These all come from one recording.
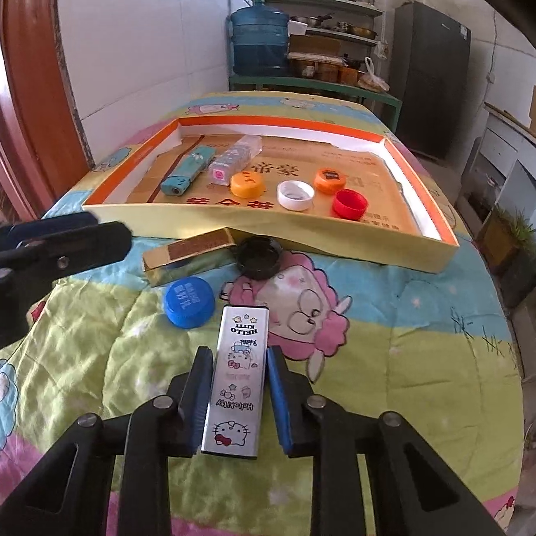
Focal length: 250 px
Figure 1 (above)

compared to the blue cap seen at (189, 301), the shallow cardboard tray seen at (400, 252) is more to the right in this shot.
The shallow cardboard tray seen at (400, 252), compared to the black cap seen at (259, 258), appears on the right side in the image.
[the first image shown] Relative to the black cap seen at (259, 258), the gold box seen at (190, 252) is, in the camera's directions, 4.3 cm left, 0.3 cm up and 0.7 cm back.
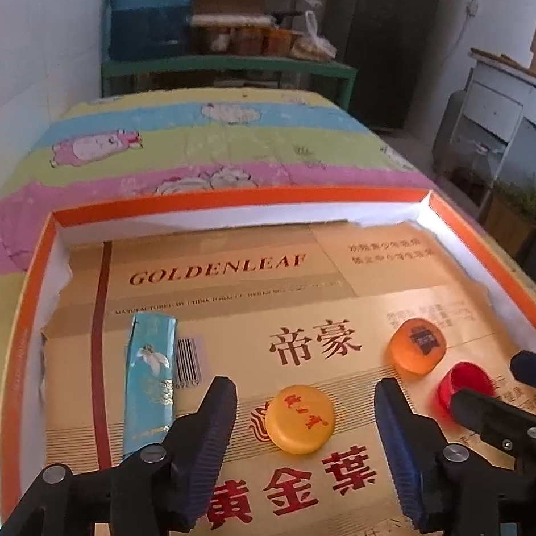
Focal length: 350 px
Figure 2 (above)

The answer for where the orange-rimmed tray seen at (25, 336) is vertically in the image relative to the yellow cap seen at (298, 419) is up.
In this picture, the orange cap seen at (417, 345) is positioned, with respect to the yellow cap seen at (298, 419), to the right.
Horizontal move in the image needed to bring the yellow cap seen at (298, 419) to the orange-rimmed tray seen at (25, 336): left.
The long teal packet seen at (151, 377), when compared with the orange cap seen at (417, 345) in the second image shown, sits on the left.
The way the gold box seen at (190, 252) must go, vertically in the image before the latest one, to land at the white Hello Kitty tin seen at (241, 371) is down.
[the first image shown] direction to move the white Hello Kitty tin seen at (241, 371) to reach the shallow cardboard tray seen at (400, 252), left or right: right
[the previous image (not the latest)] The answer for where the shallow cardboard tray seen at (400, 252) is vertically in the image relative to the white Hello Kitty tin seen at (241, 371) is up.
